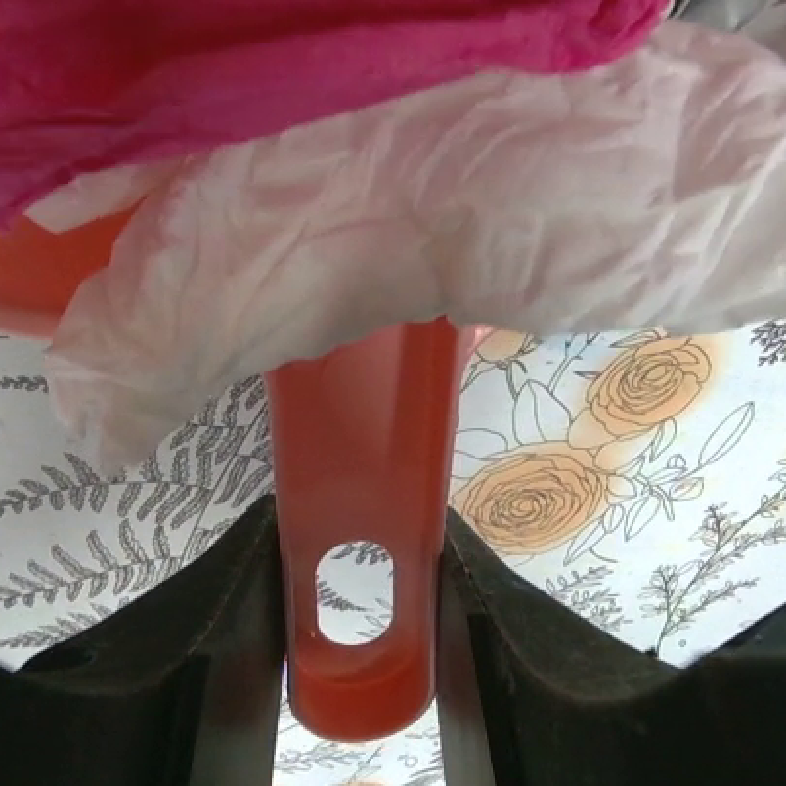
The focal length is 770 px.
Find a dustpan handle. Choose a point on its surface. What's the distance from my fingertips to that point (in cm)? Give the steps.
Where the fingertips would meet: at (358, 518), depth: about 14.9 cm
Dustpan handle: at (362, 413), depth: about 10.8 cm
Forward = object depth - fingertip depth = 10.8 - 14.9 = -4.1 cm
Right of the fingertips: about 0.1 cm
Down from the fingertips: about -2.0 cm
Total distance = sqrt(forward^2 + right^2 + down^2) = sqrt((-4.1)^2 + 0.1^2 + (-2.0)^2) = 4.6 cm
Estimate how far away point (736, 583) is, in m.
0.227
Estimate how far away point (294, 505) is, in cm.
11.4
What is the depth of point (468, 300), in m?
0.078
